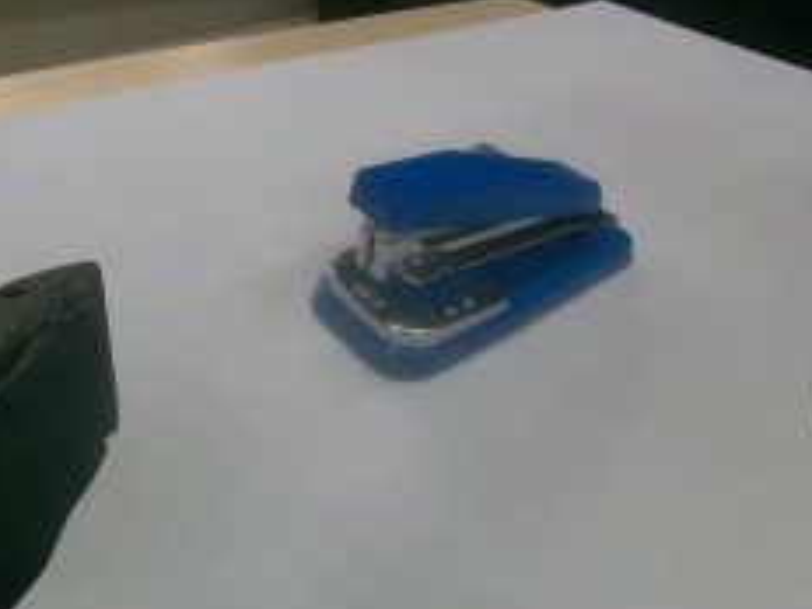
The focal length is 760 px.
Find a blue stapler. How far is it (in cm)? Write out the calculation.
Location: (488, 236)
Edges: (407, 160), (506, 333)
Size in pixels = sqrt((506 - 407)^2 + (333 - 160)^2) = 199 px
Real size: about 7.1 cm
Distance = focal length * real size / size in pixels = 760 * 7.1 / 199 = 27.1 cm
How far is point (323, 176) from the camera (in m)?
0.359
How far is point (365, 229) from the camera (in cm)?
24.8
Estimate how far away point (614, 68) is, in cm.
53.2
